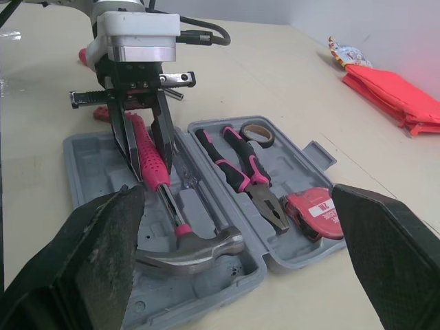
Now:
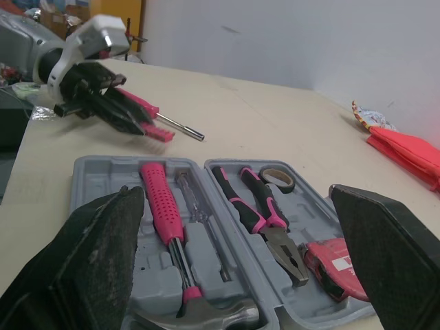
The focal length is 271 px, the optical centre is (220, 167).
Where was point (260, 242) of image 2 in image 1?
[246, 200]
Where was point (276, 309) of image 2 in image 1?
[263, 256]
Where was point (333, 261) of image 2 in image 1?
[309, 209]
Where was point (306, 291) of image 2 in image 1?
[287, 236]
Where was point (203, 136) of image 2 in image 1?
[182, 95]
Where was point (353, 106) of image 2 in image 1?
[330, 42]
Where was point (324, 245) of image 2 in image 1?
[302, 195]
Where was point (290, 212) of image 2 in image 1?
[271, 167]
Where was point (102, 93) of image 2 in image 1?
moved
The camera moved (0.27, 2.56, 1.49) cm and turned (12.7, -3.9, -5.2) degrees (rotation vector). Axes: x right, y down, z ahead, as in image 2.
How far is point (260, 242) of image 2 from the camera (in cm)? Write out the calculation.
Same point in image 1: (246, 200)
Lens distortion: small
Corrected for the turn = (246, 200) rotated by (-12.7, 3.9, 5.2) degrees = (261, 268)
Shift in y = 268 - 242 = 26 px
Pixels from centre = 268 - 167 = 101 px
Depth = (focal length × move down - pixels from centre × move ahead) / shift = (271 × 2.56 - 101 × 1.49) / 26 = (693.76 - 150.49) / 26 = 543.27 / 26 = 20.9 cm
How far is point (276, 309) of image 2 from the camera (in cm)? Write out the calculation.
Same point in image 1: (263, 256)
Lens distortion: small
Corrected for the turn = (263, 256) rotated by (-12.7, 3.9, 5.2) degrees = (276, 336)
Shift in y = 336 - 309 = 27 px
Pixels from centre = 336 - 167 = 169 px
Depth = (focal length × move down - pixels from centre × move ahead) / shift = (271 × 2.56 - 169 × 1.49) / 27 = (693.76 - 251.81) / 27 = 441.95 / 27 = 16.4 cm
